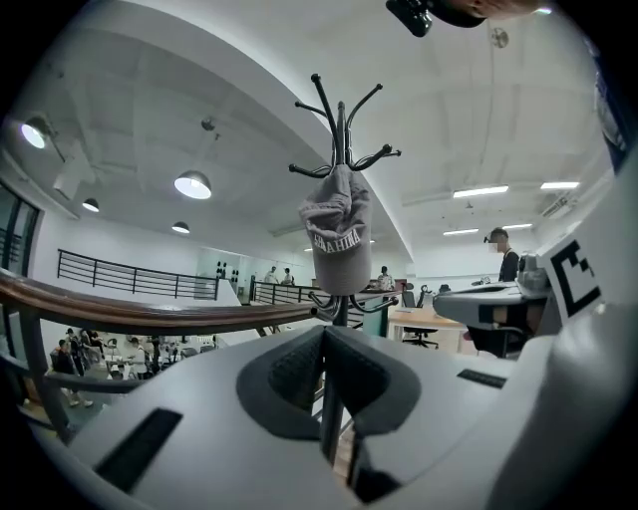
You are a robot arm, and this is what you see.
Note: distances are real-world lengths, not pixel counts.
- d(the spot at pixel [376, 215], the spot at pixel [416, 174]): 1.7 m
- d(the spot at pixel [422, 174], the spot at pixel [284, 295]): 5.1 m
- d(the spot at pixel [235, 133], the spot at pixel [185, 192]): 1.3 m
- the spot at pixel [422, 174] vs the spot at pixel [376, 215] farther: the spot at pixel [422, 174]
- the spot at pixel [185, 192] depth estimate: 1.6 m
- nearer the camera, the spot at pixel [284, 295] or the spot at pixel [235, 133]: the spot at pixel [235, 133]
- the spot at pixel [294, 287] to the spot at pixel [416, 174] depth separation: 1.9 m
